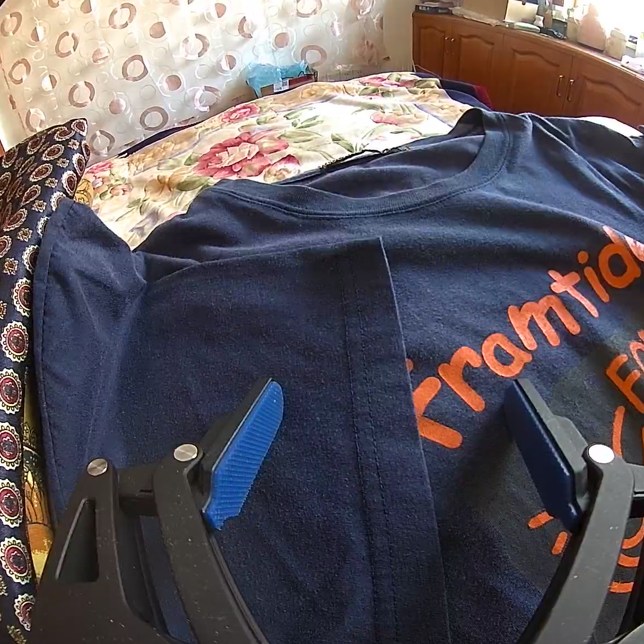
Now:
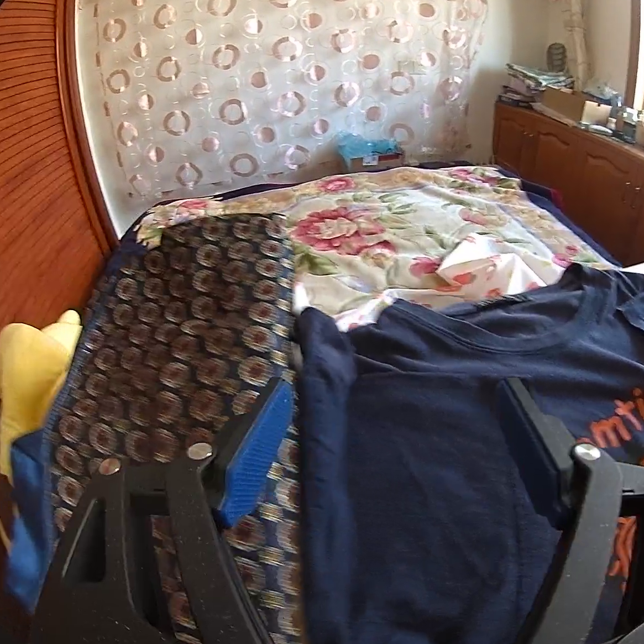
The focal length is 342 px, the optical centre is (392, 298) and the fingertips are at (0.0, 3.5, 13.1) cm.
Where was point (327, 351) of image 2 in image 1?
[77, 249]
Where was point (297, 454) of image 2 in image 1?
[16, 389]
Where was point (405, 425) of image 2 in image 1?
[197, 340]
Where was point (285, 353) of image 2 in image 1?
[18, 259]
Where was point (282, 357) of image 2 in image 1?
[13, 265]
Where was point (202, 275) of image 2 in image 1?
out of view
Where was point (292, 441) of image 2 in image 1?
[6, 370]
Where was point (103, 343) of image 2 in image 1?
out of view
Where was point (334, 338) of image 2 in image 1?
[94, 232]
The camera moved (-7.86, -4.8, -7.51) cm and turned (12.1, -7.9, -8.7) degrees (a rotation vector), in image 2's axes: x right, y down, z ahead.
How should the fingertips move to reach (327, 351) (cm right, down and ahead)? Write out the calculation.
In image 1: (77, 249)
Lens distortion: too large to triangulate
Depth ~ 18.5 cm
Right of the camera = (x - centre x) * depth / focal length = (327 - 392) * 18.5 / 342 = -3.5 cm
Down from the camera = (y - centre y) * depth / focal length = (351 - 298) * 18.5 / 342 = 2.9 cm
Offset = (right, down, depth) - fingertips = (-3.5, 2.9, 18.5) - (0.0, 3.5, 13.1) = (-3.5, -0.6, 5.4) cm
Is that point where the fingertips would close? no
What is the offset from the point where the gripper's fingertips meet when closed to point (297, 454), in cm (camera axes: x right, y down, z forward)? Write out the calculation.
In image 1: (16, 389)
Lens distortion: too large to triangulate
Depth ~ 14.9 cm
Right of the camera ~ -4.6 cm
Down from the camera ~ 7.6 cm
Offset = (right, down, depth) - fingertips = (-4.6, 7.6, 14.9) - (0.0, 3.5, 13.1) = (-4.6, 4.1, 1.8) cm
Is that point where the fingertips would close? no
